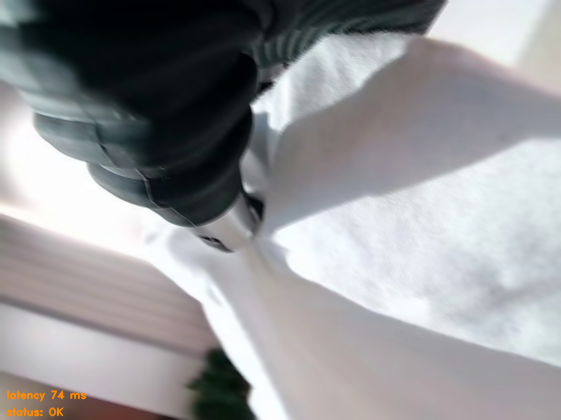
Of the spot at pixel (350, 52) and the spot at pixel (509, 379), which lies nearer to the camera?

the spot at pixel (350, 52)

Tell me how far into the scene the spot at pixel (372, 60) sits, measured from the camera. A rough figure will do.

8 centimeters

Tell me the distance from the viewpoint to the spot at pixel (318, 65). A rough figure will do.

8 centimeters

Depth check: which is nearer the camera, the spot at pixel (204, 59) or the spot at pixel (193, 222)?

the spot at pixel (204, 59)

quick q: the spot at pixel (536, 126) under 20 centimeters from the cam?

yes

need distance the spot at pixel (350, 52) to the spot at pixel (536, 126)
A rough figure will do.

6 centimeters

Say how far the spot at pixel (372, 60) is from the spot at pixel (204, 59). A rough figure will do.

5 centimeters

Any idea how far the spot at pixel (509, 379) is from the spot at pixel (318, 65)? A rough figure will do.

14 centimeters

